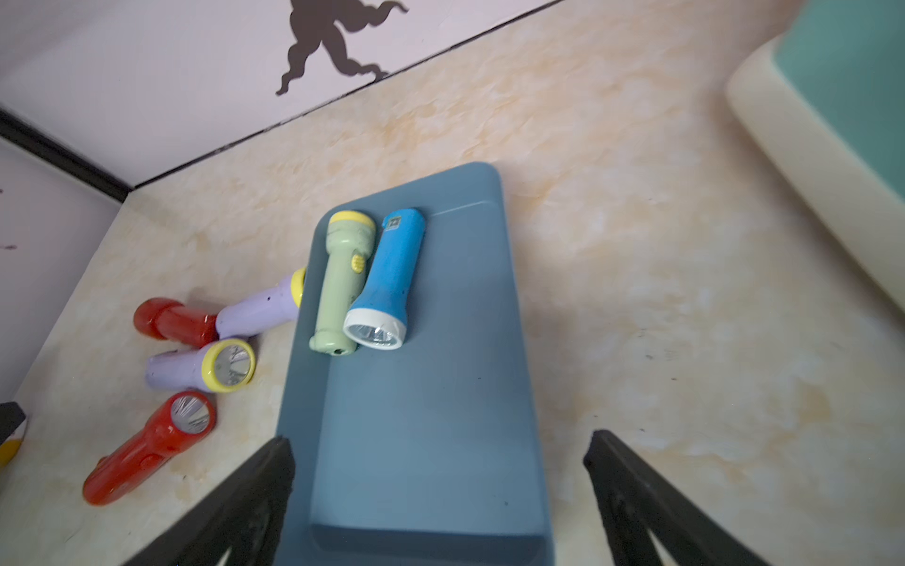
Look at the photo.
Q: Going 20 cm along the direction the fingers point: short of the blue flashlight seen at 375,325 still?
(A) No
(B) Yes
A: (A)
Q: does the gripper's pointing line pass within 3.2 cm of the blue flashlight seen at 375,325
(A) No
(B) Yes
A: (A)
